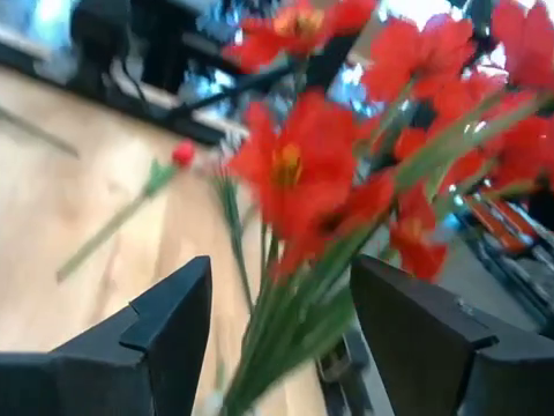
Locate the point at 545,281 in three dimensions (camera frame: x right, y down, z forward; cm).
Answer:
(224.3, 61.7, 331.3)

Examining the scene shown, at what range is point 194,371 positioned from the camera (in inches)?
3.41

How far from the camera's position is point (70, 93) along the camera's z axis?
60.7cm

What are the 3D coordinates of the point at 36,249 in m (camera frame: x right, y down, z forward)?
(-0.230, 0.039, 0.337)

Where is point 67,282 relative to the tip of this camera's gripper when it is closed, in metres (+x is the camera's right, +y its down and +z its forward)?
(-0.193, 0.048, 0.217)

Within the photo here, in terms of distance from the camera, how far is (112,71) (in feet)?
2.07

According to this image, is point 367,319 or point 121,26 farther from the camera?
point 121,26

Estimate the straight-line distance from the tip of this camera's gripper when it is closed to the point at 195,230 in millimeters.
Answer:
390

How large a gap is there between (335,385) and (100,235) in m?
0.29

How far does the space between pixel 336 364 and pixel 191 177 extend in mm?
355

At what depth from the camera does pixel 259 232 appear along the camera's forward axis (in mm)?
556

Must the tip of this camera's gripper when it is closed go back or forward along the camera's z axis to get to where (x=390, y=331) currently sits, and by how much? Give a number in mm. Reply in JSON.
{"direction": "back", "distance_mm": 26}

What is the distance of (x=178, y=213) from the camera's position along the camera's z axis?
1.626 ft

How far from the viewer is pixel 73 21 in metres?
0.55

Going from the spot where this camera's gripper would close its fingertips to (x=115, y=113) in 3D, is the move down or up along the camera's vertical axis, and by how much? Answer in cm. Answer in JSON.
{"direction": "up", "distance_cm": 18.4}

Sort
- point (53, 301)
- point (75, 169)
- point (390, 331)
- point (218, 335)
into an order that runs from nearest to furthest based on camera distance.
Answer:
1. point (390, 331)
2. point (53, 301)
3. point (218, 335)
4. point (75, 169)

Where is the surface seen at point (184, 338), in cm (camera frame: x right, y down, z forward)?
(-1.9, 2.7, 7.6)

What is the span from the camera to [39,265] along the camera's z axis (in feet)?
1.07

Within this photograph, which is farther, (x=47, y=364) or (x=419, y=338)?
(x=419, y=338)

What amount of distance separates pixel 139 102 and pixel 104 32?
0.427ft

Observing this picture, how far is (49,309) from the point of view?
0.30m

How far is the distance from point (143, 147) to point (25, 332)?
0.37 metres

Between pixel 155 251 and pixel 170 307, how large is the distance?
36.7 centimetres

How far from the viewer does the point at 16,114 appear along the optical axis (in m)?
0.48

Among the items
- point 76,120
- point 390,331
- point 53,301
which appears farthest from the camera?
point 76,120

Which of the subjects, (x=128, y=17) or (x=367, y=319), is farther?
(x=128, y=17)

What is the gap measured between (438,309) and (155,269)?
0.36 metres
